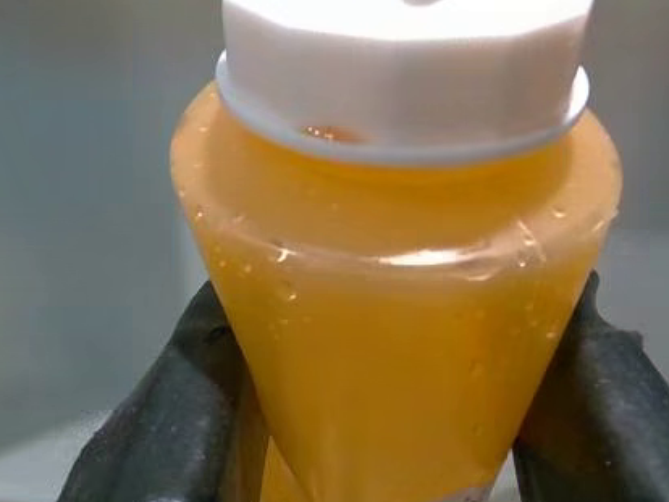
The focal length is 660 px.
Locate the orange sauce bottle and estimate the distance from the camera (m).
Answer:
(396,328), 0.057 m

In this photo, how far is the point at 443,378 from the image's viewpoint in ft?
0.203

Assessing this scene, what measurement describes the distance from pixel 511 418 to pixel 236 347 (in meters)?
0.032

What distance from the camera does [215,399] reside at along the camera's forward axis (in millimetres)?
62

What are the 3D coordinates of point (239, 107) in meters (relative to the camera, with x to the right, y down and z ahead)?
(-0.009, -0.014, 0.062)

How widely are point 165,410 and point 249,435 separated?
0.038ft

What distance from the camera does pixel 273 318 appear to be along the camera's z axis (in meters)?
0.061

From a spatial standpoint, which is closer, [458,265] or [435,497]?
[458,265]

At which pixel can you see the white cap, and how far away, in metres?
[404,41], 0.053 metres

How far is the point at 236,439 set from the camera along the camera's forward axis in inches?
2.49

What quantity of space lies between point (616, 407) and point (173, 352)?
4.4 centimetres

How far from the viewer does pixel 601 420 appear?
2.39 inches

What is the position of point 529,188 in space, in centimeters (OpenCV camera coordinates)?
(1.9, -0.6, 6.2)

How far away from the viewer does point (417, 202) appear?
2.28 inches

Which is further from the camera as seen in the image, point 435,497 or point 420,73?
point 435,497

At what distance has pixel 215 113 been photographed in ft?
0.221

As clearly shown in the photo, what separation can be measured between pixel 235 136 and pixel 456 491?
1.97 inches

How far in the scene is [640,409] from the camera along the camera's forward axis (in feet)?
0.198
